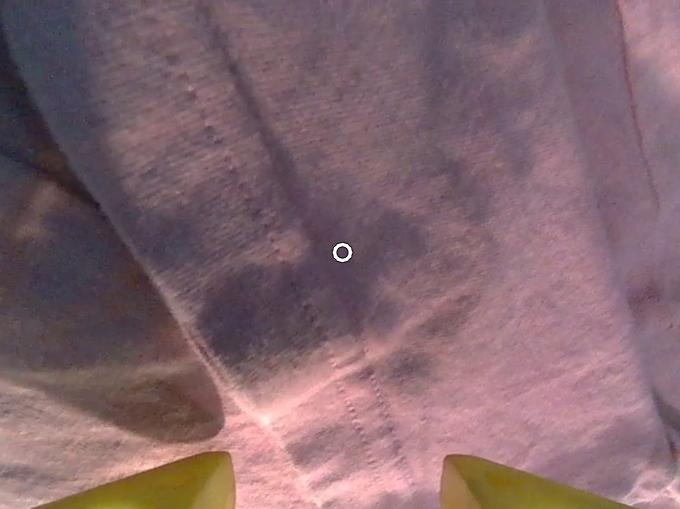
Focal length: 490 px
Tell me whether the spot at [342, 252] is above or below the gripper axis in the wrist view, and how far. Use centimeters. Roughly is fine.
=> Up: 3 cm
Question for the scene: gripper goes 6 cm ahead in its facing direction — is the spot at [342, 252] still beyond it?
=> No
